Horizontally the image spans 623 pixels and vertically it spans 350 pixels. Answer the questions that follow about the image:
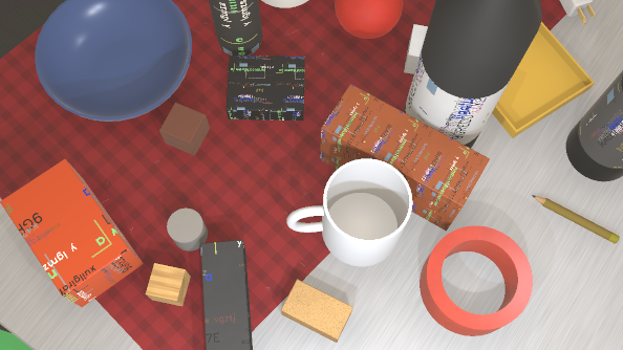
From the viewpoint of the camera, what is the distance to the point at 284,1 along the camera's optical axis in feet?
2.778

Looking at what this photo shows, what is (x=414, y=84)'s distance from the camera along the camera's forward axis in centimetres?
70.3

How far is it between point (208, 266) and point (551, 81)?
44.7 centimetres

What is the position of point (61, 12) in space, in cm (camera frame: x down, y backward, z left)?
(-18.6, -80.9, 28.6)

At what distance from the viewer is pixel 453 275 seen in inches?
29.37

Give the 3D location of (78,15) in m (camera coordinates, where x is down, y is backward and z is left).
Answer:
(-0.186, -0.824, 0.272)

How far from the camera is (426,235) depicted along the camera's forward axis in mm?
761

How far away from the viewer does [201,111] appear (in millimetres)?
811

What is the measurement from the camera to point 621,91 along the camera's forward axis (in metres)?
0.657

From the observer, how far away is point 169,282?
708mm

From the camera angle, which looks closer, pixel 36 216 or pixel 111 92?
pixel 36 216

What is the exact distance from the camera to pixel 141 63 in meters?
0.828

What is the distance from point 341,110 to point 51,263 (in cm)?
32.3

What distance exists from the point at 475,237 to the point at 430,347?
0.123 m

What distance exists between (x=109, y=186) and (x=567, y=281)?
507 mm
